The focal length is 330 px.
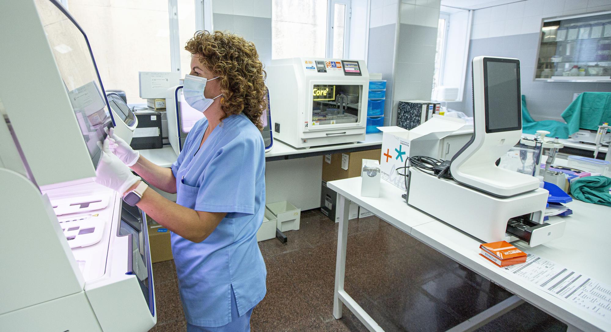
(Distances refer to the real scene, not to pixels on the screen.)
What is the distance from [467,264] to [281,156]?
165 cm

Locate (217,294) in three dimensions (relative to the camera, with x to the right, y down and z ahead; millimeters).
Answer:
(-295, 431, 1096)

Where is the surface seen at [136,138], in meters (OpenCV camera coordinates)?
(-1.29, -0.21, 2.48)

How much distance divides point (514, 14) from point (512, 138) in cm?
442

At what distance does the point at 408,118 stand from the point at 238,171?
287cm

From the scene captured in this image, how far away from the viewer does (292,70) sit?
2566 mm

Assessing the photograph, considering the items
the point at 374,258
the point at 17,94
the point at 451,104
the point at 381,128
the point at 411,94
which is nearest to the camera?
the point at 17,94

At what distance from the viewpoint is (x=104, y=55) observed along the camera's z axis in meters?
2.78

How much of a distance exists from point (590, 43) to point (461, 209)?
398 centimetres

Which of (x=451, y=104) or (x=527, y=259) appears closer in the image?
(x=527, y=259)

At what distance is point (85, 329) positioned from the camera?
710 mm

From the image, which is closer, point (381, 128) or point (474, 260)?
point (474, 260)

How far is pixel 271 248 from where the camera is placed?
8.80 feet

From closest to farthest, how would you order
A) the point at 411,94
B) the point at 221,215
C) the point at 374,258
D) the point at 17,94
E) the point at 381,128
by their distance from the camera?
the point at 17,94 < the point at 221,215 < the point at 381,128 < the point at 374,258 < the point at 411,94

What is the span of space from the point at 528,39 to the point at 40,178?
5.64 meters

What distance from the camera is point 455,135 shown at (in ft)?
11.3

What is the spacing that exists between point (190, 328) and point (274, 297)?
96cm

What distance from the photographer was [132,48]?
2.87 metres

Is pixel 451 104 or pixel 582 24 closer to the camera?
pixel 582 24

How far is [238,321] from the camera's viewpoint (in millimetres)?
1165

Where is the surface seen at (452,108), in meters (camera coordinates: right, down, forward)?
(2.44, -0.96, 5.42)

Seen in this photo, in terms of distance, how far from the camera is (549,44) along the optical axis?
410 centimetres

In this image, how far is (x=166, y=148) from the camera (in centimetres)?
261
